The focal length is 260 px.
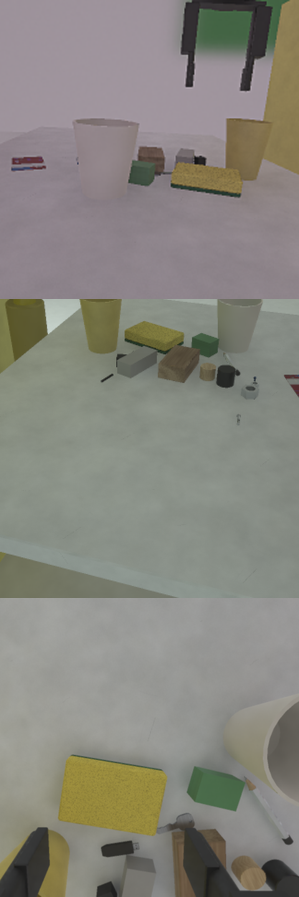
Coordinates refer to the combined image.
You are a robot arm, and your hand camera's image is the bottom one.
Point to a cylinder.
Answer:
(248, 872)

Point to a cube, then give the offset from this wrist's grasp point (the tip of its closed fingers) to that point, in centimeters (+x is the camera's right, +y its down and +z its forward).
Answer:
(106, 890), offset (-3.2, 11.2, 15.6)

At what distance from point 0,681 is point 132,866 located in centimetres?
24.5

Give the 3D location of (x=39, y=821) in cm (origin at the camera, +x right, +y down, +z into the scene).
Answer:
(-12.7, 8.5, 27.8)

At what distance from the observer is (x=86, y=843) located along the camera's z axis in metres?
0.290

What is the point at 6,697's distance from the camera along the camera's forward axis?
0.831 ft

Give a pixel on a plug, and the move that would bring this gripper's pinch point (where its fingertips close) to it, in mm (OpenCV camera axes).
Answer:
[119,848], offset (-18, 64, 158)

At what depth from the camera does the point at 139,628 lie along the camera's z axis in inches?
10.35

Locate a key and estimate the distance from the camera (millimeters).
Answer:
[178, 824], 298 millimeters

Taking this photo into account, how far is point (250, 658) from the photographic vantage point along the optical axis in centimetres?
28.3

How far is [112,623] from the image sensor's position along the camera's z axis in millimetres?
258

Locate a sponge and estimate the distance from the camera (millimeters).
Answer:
(111,795), 259 millimeters

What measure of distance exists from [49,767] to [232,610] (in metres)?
0.252

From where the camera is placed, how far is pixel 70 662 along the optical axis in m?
0.257

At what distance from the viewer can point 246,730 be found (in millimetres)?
230

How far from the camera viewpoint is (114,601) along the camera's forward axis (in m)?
0.255

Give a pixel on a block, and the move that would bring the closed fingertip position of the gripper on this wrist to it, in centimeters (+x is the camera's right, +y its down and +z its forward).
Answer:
(216,789), offset (8.2, -1.0, 13.6)

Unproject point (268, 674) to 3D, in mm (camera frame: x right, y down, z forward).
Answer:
(121, -76, 288)
